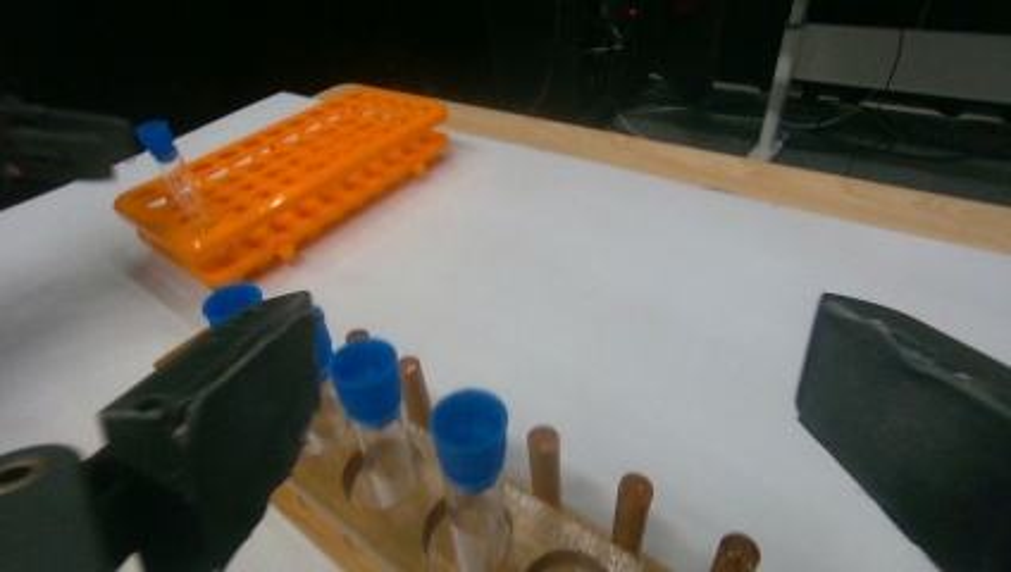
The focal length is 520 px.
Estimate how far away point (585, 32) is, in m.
1.74
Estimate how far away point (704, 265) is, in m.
0.33
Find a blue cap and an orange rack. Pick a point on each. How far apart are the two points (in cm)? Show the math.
Blue cap: pixel (468, 423), depth ~ 11.0 cm
Orange rack: pixel (284, 184), depth ~ 37.4 cm
Difference across the image ~ 18.2 cm
Depth difference = 37.4 - 11.0 = 26.4 cm
Straight-line distance = sqrt(difference across the image**2 + depth difference**2) = sqrt(18.2**2 + 26.4**2) = 32.1 cm
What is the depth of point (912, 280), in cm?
30.0
